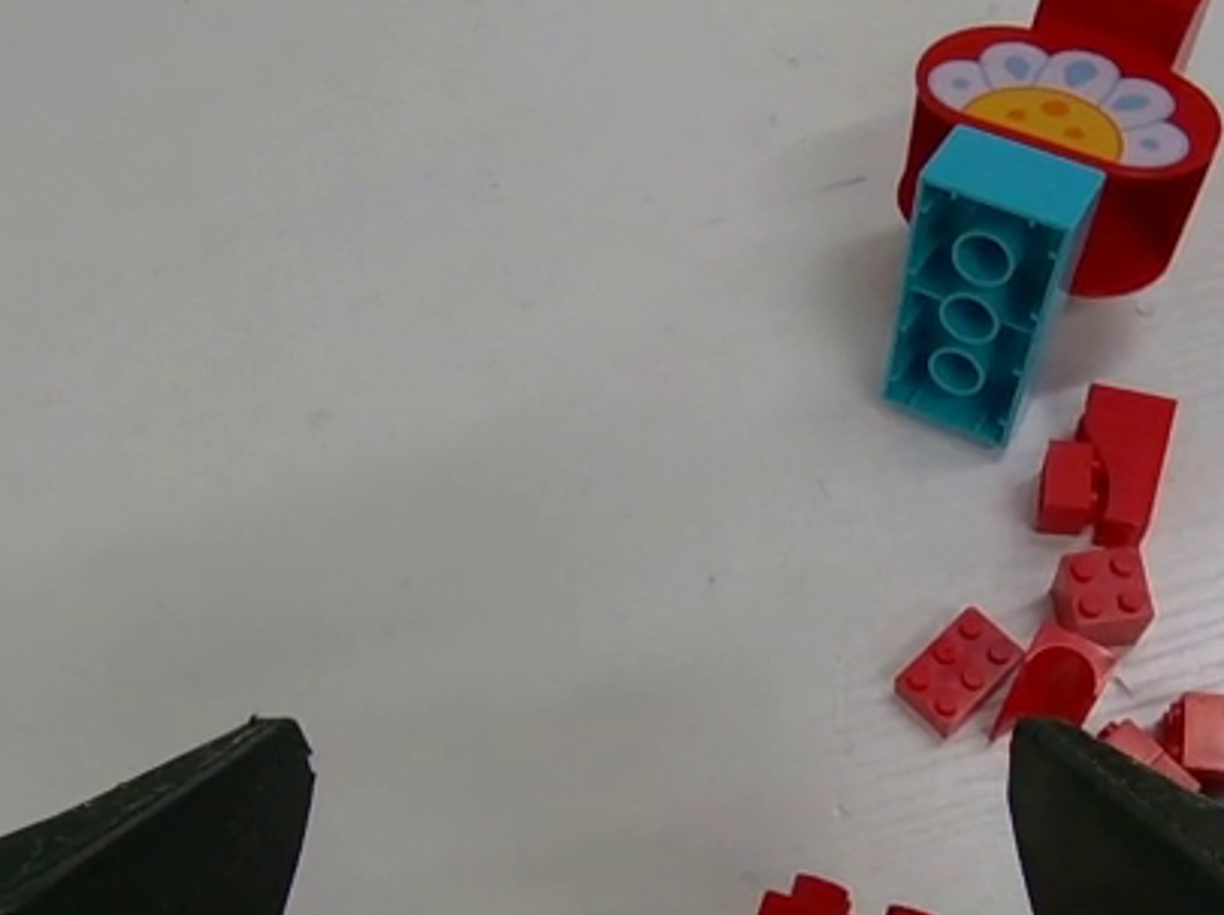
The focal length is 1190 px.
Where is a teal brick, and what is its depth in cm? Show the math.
Location: (974, 285)
Edge pixels: (905, 257), (1056, 312)
Size in the image = sqrt((1056 - 905)^2 + (312 - 257)^2) = 161 px
Physical size: about 3.3 cm
Depth = focal length * physical size / size in the image = 1190 * 3.3 / 161 = 24.4 cm
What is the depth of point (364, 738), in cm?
27.6
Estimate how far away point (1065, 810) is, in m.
0.128
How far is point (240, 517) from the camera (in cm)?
30.2
